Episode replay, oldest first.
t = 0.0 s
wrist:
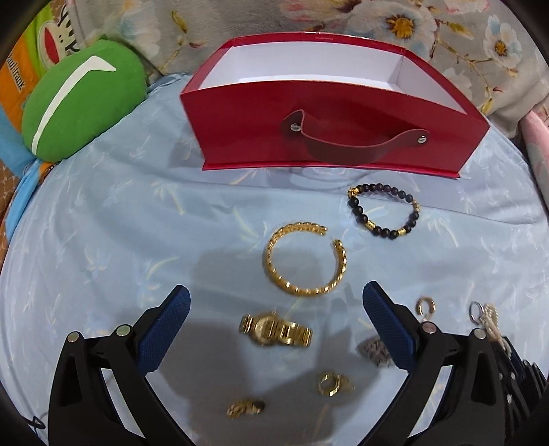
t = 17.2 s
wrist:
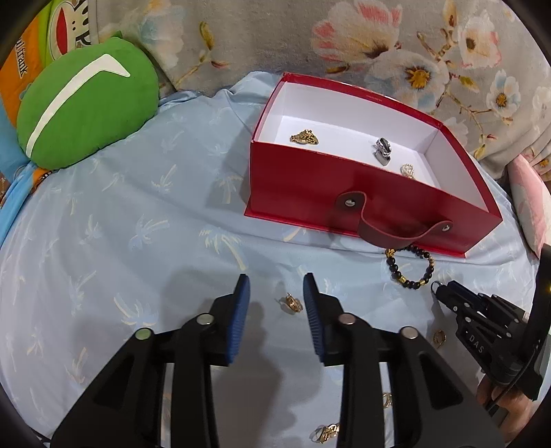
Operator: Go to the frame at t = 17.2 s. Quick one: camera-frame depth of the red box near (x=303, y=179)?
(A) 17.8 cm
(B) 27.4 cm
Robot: (A) 17.8 cm
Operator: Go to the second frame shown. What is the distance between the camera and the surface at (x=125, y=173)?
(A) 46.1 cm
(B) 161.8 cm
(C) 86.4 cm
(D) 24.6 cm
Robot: (D) 24.6 cm
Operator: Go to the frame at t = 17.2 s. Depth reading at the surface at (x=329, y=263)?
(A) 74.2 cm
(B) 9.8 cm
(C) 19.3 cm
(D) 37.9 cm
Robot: (C) 19.3 cm
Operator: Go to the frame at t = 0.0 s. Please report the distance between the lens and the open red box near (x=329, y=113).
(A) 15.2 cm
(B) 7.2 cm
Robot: (A) 15.2 cm
